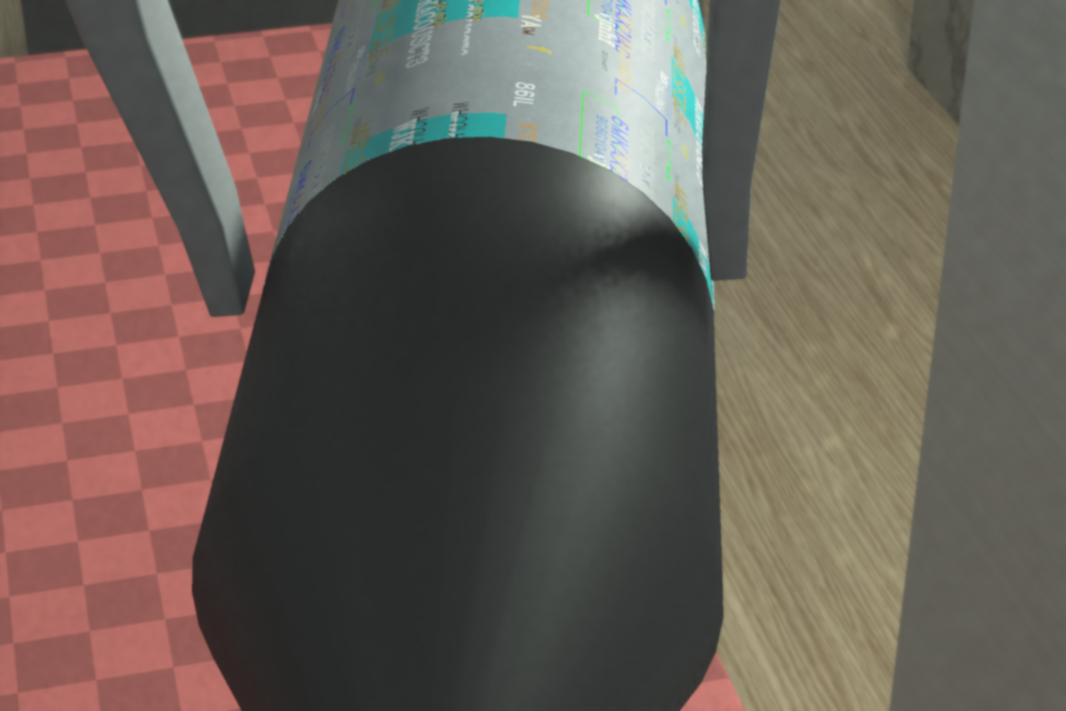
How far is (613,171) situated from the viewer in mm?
400

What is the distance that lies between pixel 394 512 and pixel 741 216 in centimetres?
10.2

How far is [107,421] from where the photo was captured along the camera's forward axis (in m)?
0.84

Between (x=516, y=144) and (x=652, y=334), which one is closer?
(x=652, y=334)

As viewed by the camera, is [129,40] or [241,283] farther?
[241,283]

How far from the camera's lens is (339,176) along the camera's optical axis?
404mm

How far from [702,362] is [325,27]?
0.79 meters

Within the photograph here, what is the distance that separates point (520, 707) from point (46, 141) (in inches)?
30.21

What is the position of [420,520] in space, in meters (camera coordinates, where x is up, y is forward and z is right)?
(-0.025, 0.326, -0.017)

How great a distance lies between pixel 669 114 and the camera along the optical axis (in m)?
0.44

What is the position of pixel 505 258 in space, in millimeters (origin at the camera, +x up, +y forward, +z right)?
(16, 366, -5)

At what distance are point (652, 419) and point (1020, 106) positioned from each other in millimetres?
907

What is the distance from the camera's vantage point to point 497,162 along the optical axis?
390mm

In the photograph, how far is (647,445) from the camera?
0.34 m

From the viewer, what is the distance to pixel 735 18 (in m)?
0.37

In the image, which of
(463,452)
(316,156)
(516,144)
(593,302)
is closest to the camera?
(463,452)

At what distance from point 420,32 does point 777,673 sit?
149.1 centimetres

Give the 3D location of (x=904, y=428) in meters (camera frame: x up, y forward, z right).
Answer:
(-0.073, 2.175, 0.370)

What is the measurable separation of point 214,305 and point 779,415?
180.9 cm

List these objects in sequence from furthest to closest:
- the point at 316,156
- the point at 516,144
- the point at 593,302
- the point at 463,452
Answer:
the point at 316,156
the point at 516,144
the point at 593,302
the point at 463,452

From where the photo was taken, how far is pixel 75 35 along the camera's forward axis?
7.800 feet

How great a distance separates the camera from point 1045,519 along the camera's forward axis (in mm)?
1251

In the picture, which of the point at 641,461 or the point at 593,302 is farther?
the point at 593,302
